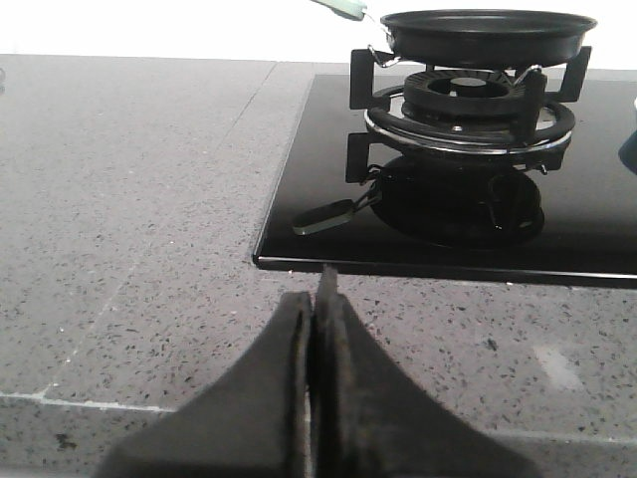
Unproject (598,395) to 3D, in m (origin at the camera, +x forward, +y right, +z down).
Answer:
(0.178, 0.101, 0.065)

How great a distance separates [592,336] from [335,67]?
1.772 feet

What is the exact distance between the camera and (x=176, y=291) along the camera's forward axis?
0.757ft

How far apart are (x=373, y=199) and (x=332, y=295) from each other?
0.198m

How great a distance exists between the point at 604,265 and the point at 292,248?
0.158m

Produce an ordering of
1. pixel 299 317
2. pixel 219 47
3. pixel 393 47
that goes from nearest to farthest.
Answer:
pixel 299 317 < pixel 393 47 < pixel 219 47

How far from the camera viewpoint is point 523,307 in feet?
0.726

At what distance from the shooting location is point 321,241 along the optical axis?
0.265 metres

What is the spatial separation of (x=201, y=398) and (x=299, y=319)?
3.8 cm

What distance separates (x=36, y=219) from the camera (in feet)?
0.954

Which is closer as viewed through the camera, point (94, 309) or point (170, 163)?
point (94, 309)

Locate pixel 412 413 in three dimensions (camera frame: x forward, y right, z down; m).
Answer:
(0.069, 0.013, 0.028)

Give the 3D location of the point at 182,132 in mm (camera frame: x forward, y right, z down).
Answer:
(429, -120, -74)

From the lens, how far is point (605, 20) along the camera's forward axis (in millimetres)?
648

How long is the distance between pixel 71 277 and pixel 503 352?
7.91 inches

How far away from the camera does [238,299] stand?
0.741 feet

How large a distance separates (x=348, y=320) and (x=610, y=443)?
4.68 inches

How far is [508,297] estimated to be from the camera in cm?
22.8

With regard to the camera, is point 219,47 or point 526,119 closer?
point 526,119

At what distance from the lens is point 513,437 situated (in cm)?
16.3

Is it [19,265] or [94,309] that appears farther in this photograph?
[19,265]

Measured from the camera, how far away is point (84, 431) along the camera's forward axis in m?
0.166

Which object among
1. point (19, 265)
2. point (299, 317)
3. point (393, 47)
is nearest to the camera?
point (299, 317)
